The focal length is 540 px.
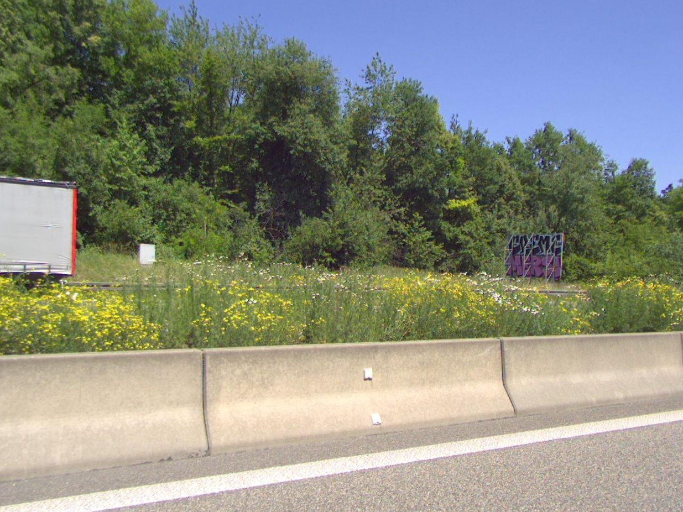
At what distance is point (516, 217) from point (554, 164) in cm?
1329

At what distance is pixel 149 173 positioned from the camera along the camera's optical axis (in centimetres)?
3372

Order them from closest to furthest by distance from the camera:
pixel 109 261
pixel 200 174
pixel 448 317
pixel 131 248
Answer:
pixel 448 317
pixel 109 261
pixel 131 248
pixel 200 174

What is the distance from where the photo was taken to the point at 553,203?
54.9 meters

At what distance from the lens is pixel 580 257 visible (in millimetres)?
54819

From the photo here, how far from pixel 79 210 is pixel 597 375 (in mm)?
16173

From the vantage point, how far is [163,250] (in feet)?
96.0

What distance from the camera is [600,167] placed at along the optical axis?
63.6m

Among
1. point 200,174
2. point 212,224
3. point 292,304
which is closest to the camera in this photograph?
point 292,304

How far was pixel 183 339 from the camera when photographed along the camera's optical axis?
5431mm

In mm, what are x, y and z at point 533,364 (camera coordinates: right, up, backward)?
(2277, -1243, -6667)

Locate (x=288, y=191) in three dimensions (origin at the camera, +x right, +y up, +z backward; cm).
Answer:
(-358, 414, -3622)

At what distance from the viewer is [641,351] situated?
775 centimetres

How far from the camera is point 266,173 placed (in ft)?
141

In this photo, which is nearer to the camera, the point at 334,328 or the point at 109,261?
the point at 334,328

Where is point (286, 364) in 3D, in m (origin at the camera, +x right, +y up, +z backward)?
(-0.51, -0.95, -4.93)

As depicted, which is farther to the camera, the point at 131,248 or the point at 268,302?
the point at 131,248

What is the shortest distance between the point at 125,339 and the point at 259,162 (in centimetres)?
3920

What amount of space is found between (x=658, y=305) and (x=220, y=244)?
26.2 m

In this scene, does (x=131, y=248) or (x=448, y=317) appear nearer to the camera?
(x=448, y=317)

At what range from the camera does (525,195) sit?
205 feet

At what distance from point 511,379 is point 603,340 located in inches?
69.4

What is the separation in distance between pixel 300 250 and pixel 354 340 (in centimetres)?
2806
